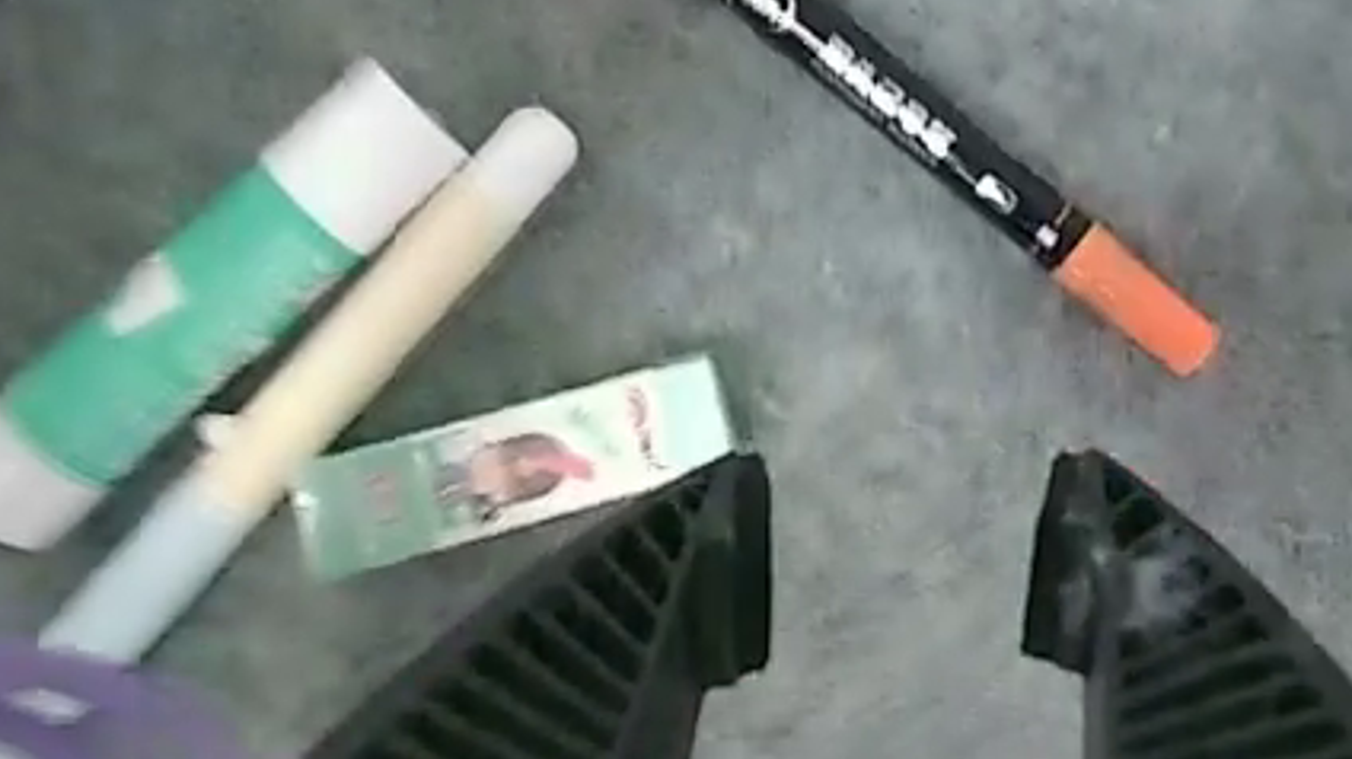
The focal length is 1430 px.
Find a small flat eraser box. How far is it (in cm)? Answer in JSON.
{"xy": [508, 457], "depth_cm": 19.6}
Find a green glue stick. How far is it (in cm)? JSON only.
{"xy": [202, 310], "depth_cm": 19.5}
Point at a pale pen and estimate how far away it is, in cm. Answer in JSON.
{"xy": [317, 393], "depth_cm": 20.3}
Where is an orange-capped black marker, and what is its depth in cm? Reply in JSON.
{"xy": [840, 71], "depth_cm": 21.3}
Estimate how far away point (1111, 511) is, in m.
0.119
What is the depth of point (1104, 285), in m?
0.211
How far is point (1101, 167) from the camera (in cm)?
22.3
